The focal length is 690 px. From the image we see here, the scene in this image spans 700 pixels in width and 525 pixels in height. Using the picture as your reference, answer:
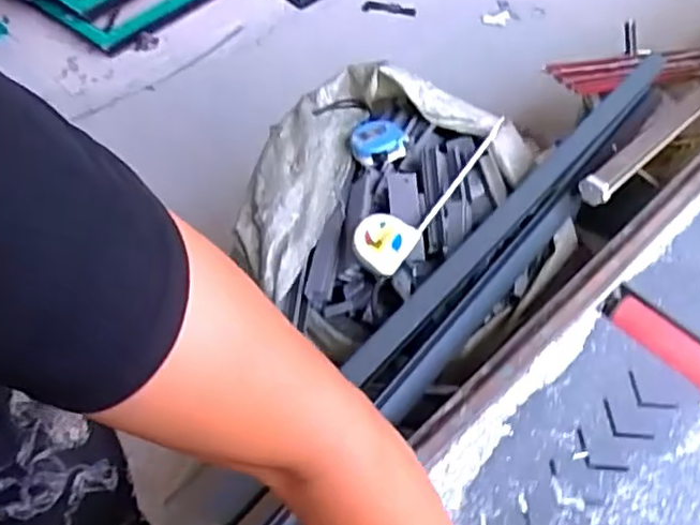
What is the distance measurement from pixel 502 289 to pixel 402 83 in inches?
13.10

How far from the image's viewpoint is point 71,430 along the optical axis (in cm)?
70.1

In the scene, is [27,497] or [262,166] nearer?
[27,497]

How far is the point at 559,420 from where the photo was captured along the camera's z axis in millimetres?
627

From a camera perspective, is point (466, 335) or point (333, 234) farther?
point (333, 234)

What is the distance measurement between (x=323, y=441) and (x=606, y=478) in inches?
15.06

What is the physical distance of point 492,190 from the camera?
2.941 ft

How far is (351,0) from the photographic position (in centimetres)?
227.6

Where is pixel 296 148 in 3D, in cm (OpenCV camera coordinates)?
(-6.8, -15.2, 93.9)

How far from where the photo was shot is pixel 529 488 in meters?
0.591

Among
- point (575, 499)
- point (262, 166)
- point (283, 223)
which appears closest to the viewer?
point (575, 499)

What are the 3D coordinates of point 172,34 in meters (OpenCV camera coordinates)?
(-0.551, -0.717, 2.281)

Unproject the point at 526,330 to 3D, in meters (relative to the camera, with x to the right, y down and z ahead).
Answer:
(0.179, 0.069, 0.681)

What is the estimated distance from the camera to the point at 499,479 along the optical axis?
1.961ft

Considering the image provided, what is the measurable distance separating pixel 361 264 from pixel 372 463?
0.479 meters

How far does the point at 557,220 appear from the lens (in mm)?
832

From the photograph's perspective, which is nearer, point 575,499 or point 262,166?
point 575,499

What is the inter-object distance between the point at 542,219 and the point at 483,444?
1.064 feet

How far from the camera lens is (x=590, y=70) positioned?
3.969 ft

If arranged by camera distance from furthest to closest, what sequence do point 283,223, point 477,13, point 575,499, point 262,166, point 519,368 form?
point 477,13
point 262,166
point 283,223
point 519,368
point 575,499

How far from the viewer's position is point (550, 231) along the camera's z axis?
0.824 meters

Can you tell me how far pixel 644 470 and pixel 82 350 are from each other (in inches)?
20.58

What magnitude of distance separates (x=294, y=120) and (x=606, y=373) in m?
0.559
